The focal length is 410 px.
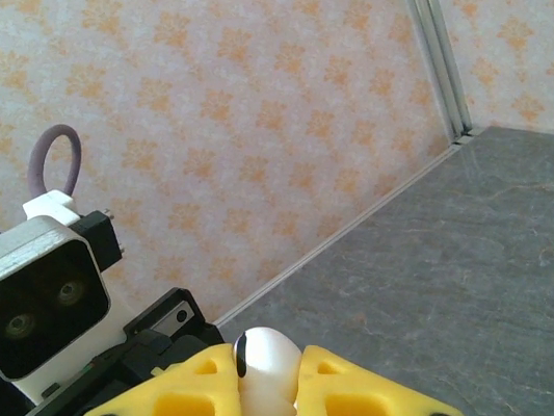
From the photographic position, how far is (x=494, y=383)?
1.271ft

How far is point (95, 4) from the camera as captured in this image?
1.779 feet

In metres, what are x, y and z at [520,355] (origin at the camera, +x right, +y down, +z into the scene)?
(0.240, 0.145, 0.397)

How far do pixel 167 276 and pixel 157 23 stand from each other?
0.398 metres

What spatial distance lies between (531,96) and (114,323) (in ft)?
2.350

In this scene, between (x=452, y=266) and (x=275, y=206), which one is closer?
(x=452, y=266)

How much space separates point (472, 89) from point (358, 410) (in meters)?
0.810

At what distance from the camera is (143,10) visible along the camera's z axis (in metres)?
0.566

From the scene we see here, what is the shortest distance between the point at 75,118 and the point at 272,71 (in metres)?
0.308

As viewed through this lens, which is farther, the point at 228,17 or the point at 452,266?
the point at 228,17

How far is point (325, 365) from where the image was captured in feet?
0.267

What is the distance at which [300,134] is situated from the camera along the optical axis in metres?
0.714

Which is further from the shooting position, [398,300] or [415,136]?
[415,136]

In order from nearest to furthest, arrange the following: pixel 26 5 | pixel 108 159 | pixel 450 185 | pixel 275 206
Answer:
pixel 26 5 → pixel 108 159 → pixel 450 185 → pixel 275 206

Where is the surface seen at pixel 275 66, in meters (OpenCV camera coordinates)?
(-0.002, -0.229, 0.661)

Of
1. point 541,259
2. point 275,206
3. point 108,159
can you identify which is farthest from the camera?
point 275,206

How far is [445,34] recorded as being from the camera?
73.0cm

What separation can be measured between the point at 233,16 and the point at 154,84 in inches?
6.21

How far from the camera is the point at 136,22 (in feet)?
1.861

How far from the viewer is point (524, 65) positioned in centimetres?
63.6

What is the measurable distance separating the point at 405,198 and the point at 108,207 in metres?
0.486

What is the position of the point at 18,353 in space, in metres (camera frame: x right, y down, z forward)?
(-0.086, 0.048, 0.131)

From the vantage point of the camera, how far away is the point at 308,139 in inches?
28.42
